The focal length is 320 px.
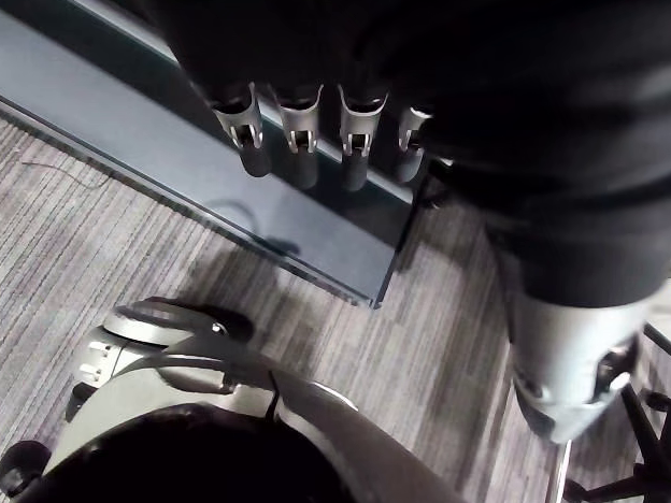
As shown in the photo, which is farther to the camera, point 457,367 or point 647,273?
point 457,367

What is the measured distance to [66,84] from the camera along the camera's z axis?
16.46 inches

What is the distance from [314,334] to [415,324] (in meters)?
0.25

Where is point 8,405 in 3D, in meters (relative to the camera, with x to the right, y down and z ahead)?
(-0.467, 0.220, 0.464)

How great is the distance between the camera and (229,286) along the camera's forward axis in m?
0.60

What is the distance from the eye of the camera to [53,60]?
16.33 inches

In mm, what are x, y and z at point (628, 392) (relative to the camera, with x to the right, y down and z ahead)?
(902, 436, 978)

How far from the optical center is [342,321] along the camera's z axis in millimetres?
684

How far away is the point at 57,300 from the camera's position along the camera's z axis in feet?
1.65

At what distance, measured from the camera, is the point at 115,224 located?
544mm

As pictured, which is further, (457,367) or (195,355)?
(457,367)

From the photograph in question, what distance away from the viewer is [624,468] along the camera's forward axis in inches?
38.65

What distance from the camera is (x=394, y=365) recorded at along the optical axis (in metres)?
0.72

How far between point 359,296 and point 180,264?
316mm

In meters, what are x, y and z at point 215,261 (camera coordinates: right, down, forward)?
(-0.217, 0.019, 0.598)

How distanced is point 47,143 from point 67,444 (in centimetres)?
57.0

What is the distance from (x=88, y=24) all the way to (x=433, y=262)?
29.39 inches

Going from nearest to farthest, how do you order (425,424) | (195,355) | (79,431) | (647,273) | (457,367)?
1. (647,273)
2. (79,431)
3. (195,355)
4. (425,424)
5. (457,367)

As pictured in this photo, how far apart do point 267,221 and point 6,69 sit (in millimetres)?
353

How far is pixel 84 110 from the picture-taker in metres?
0.42

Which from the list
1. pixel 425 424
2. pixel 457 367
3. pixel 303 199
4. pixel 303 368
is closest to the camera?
pixel 303 199

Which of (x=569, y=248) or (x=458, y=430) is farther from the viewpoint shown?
(x=458, y=430)

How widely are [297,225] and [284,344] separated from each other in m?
0.25
